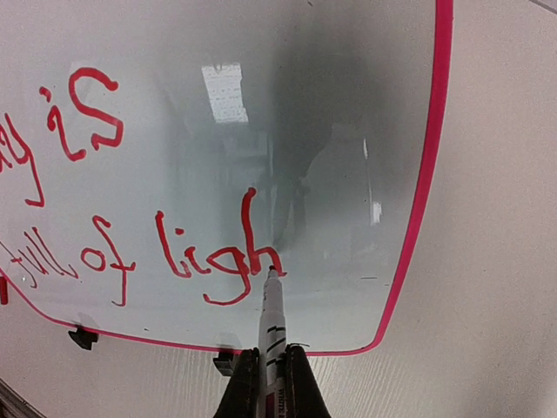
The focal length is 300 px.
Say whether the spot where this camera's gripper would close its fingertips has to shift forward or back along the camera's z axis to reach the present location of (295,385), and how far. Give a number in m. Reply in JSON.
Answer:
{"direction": "back", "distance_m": 0.023}

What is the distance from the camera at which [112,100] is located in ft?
0.34

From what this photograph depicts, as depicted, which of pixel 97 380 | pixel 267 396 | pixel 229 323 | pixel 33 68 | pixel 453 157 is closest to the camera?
pixel 267 396

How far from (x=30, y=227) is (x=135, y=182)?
0.11 m

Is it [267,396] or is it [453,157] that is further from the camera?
[453,157]

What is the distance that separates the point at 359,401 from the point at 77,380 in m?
0.33

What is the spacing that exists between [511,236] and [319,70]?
0.25 meters

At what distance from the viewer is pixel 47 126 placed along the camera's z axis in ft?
0.36

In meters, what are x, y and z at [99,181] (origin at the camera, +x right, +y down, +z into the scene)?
(-0.085, -0.014, 0.129)

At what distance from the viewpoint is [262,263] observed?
154 mm

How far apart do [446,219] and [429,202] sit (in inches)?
0.85

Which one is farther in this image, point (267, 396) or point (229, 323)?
point (229, 323)

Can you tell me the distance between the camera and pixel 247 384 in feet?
0.23

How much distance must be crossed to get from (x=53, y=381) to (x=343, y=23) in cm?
46.9

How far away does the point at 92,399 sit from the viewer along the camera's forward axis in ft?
0.87

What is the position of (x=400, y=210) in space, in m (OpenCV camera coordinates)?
(0.056, 0.000, 0.124)

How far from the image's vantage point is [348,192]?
0.12 m

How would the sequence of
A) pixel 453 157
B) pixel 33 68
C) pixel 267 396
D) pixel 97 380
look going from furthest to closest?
1. pixel 97 380
2. pixel 453 157
3. pixel 33 68
4. pixel 267 396

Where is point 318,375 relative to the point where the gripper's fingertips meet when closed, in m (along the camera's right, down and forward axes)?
(0.041, 0.095, 0.142)

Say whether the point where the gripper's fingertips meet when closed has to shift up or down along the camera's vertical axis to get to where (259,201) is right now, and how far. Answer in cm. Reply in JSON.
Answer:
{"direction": "up", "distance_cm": 5.6}

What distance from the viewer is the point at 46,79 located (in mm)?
95

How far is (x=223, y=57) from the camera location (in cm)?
9.1

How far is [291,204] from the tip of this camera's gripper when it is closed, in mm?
65

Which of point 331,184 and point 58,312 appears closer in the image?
point 331,184

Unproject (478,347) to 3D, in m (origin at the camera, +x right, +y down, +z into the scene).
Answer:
(0.192, 0.129, 0.214)

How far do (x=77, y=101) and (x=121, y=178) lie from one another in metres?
0.04

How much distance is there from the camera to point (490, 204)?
22.6 cm
